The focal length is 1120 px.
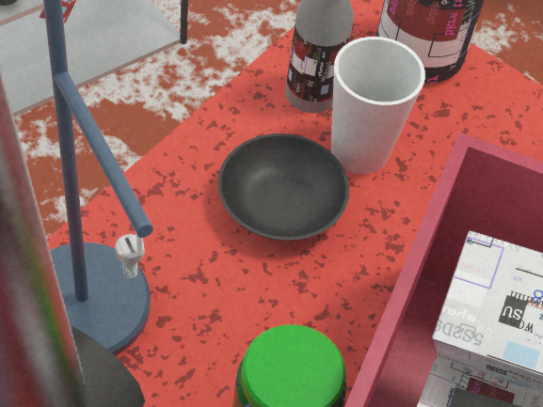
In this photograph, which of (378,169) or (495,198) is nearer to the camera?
(495,198)

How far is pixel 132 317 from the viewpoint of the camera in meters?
0.833

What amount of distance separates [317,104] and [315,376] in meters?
0.343

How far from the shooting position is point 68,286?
2.768ft

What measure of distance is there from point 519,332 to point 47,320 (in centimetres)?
29.0

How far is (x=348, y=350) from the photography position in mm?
849

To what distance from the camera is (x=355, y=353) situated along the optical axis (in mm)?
848

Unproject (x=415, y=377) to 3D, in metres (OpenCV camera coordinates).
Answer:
(0.108, 0.130, 0.837)

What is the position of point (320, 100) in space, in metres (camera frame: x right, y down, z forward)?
(0.042, -0.090, 0.969)

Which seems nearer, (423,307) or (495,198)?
(495,198)

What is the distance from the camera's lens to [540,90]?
1.021 metres

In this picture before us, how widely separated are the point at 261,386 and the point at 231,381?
0.480ft

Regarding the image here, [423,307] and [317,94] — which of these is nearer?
[423,307]

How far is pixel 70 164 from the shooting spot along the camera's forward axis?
2.294ft

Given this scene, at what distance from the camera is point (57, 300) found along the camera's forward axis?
53.9 centimetres

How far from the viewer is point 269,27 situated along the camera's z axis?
2.226 metres

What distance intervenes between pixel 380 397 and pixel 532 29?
160.8cm
